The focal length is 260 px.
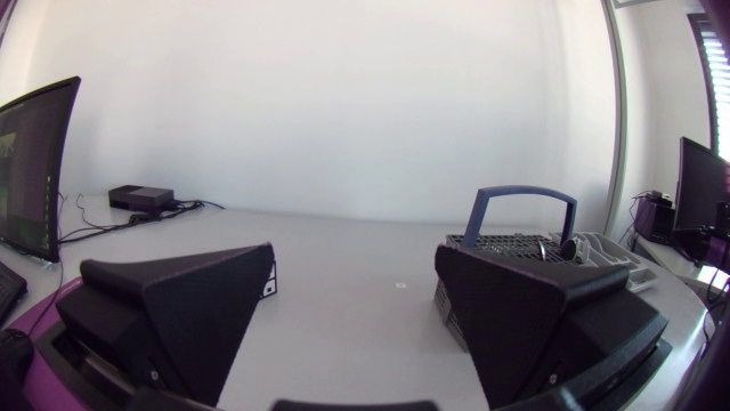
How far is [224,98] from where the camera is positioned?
730 millimetres

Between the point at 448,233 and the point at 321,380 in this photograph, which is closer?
the point at 321,380

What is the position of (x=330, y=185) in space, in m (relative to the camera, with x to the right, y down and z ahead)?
(-0.075, -0.002, 0.806)

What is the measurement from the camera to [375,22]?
0.719m

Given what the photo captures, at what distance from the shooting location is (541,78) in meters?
0.783

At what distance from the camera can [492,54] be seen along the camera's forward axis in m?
0.758

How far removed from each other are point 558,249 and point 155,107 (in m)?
1.186

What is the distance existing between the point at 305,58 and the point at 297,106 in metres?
0.157

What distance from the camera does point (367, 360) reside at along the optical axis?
26.1cm

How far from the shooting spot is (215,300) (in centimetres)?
6.0

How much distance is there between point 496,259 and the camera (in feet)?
0.227

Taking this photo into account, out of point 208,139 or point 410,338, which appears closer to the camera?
point 410,338

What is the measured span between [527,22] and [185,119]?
54.32 inches

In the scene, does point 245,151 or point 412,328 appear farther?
point 245,151

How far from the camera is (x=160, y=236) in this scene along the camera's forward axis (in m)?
0.489

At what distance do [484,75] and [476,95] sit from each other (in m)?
0.086

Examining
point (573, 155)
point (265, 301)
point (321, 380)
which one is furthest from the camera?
point (573, 155)

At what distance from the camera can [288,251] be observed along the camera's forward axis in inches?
21.22

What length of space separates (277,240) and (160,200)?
422 millimetres

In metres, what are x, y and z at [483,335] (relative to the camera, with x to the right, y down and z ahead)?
(0.042, 0.048, 0.066)

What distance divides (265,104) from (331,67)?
0.235 m

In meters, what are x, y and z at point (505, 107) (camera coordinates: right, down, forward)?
(0.554, -0.286, 0.798)

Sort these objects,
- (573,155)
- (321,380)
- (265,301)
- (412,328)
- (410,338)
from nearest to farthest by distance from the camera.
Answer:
(321,380) → (410,338) → (412,328) → (265,301) → (573,155)
